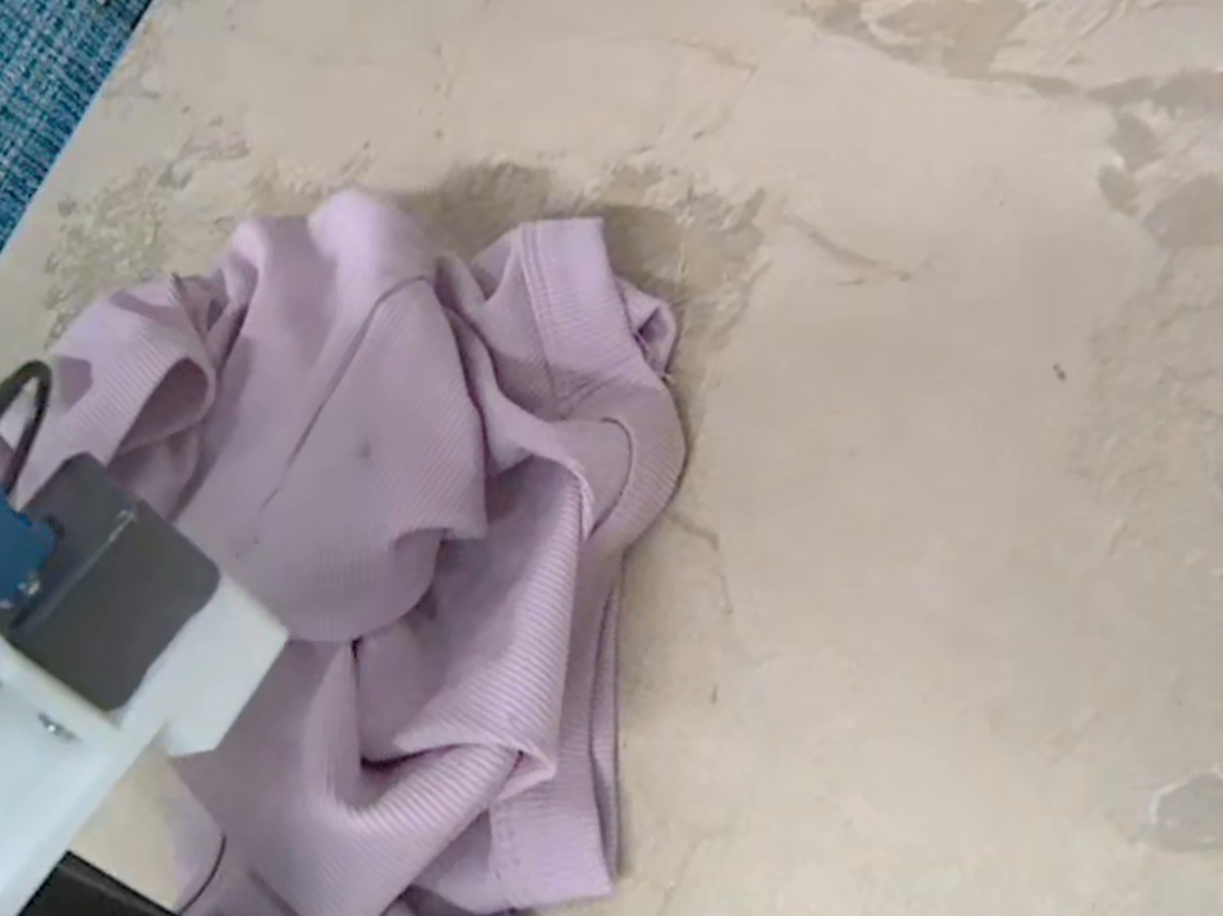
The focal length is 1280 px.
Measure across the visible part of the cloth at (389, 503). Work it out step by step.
Actual size: about 20.3 cm
Endpoints: (291, 219), (529, 907)
Apparent size = sqrt((529 - 291)^2 + (907 - 219)^2) = 728 px
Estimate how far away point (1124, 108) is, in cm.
31.3
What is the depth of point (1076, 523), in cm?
27.3
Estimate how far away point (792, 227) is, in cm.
35.5
